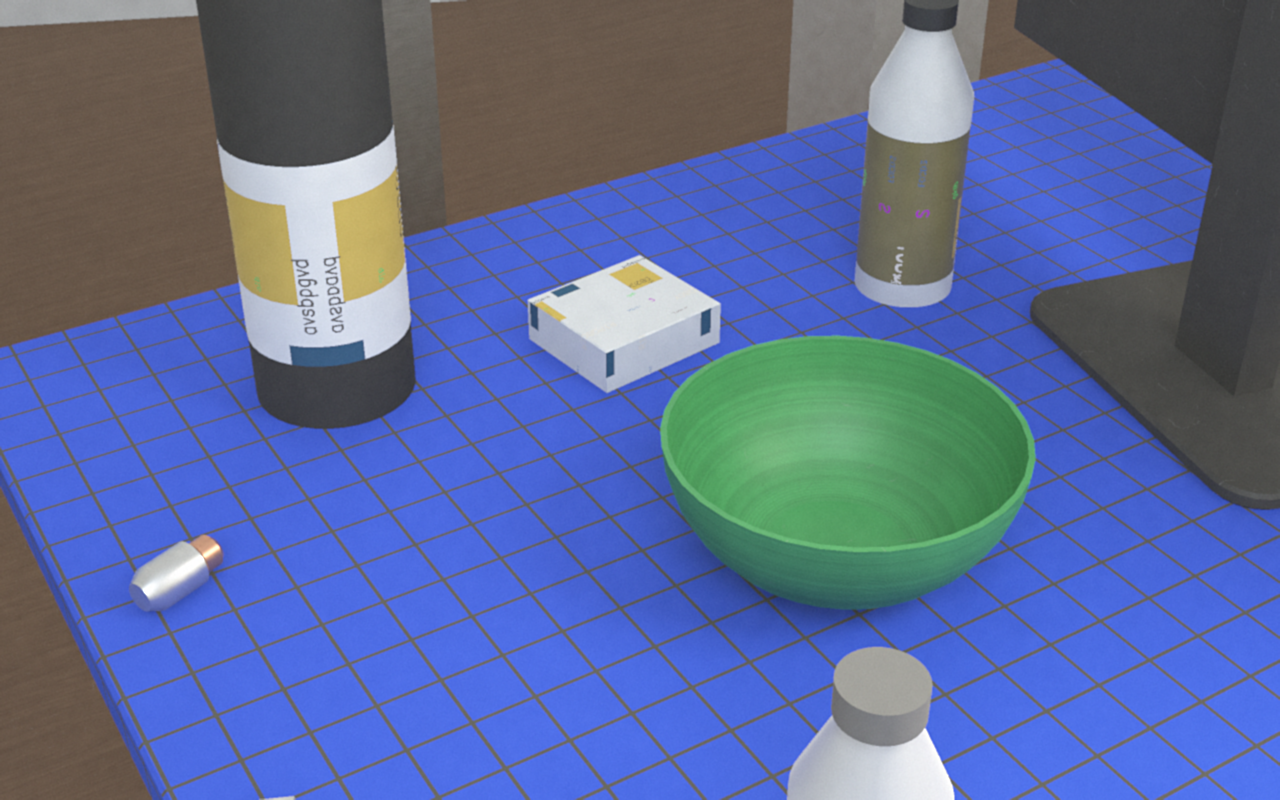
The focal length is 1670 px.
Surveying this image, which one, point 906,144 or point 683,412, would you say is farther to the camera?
point 906,144

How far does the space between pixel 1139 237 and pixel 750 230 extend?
25.0 cm

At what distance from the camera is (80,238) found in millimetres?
2936

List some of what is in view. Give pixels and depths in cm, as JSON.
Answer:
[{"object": "bottle", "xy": [915, 162], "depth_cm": 95.0}, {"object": "box", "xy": [623, 322], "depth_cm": 93.6}]

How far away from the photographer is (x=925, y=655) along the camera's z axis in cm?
75.2

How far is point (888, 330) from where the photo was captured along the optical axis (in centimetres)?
98.1

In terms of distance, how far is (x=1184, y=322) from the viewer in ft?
3.069

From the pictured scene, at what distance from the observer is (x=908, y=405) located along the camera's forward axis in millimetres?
844

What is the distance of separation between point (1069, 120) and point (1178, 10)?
0.964ft

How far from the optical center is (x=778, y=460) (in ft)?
2.781

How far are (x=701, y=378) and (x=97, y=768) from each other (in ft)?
4.366

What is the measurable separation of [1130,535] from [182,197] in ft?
8.288

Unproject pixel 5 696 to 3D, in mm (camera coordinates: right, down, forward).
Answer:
(-756, 353, 1995)

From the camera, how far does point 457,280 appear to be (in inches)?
40.55

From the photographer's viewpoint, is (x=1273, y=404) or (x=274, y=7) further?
(x=1273, y=404)

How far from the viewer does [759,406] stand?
84.7 cm

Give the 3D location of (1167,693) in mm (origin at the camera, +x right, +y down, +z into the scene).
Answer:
(231, 128, 732)

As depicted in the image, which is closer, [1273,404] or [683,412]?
[683,412]
